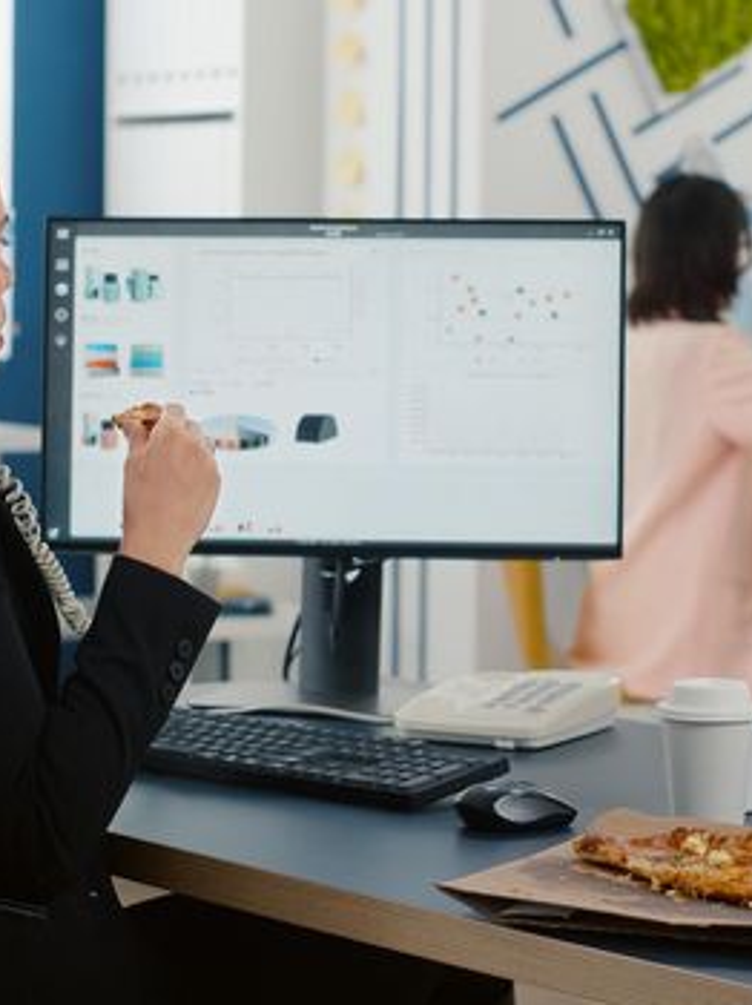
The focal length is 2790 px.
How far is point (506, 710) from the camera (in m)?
2.20
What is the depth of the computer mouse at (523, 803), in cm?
177.6
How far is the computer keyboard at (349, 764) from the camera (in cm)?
197.4
